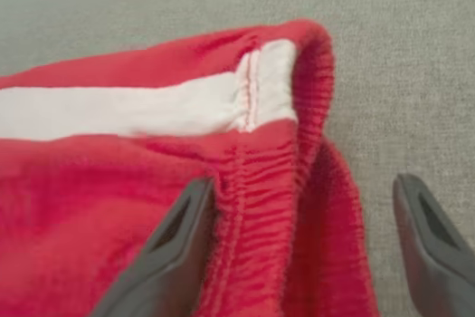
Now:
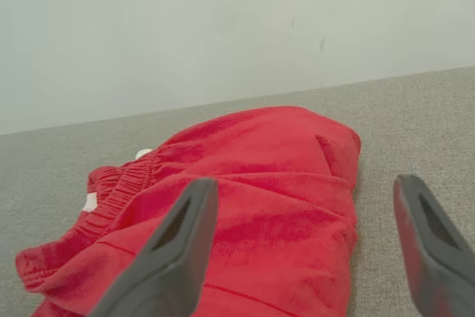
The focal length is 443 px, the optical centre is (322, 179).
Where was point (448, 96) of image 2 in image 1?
out of view
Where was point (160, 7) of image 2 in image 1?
out of view
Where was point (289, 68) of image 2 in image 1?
out of view
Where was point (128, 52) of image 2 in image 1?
out of view
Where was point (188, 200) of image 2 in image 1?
on the gripper
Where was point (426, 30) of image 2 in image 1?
out of view
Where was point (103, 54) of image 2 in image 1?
out of view
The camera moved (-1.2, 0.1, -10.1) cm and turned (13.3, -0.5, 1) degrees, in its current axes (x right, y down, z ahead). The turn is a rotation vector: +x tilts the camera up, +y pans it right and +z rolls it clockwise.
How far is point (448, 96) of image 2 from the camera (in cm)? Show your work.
Match in image 1: out of view, so can't triangulate
Depth ≈ 37.0 cm
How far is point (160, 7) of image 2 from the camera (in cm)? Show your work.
Match in image 1: out of view, so can't triangulate
Depth ≈ 60.5 cm
